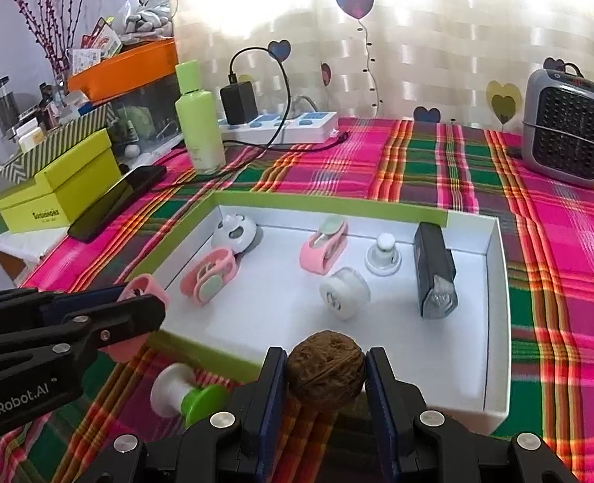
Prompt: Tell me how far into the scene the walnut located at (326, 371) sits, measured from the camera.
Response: roughly 101 millimeters

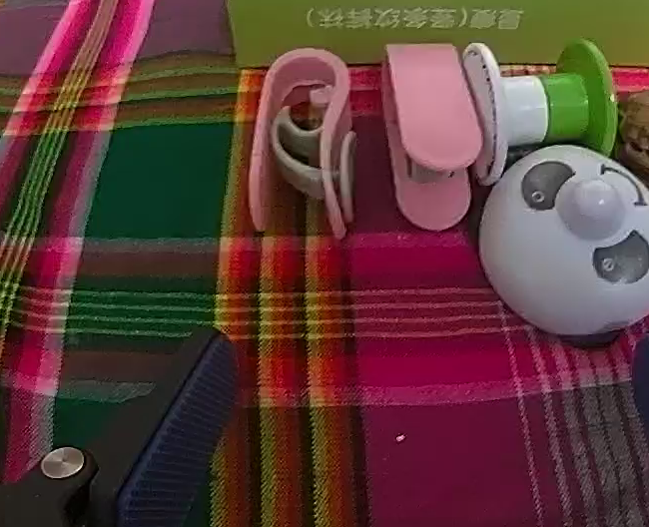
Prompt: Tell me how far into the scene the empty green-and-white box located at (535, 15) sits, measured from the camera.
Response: roughly 150 millimeters

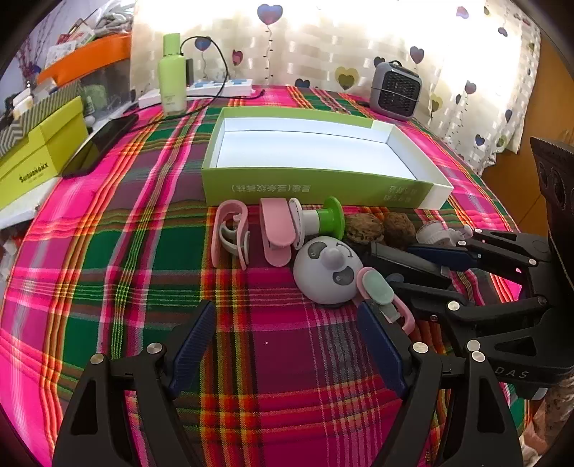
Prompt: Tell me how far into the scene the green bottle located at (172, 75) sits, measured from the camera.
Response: roughly 238 millimeters

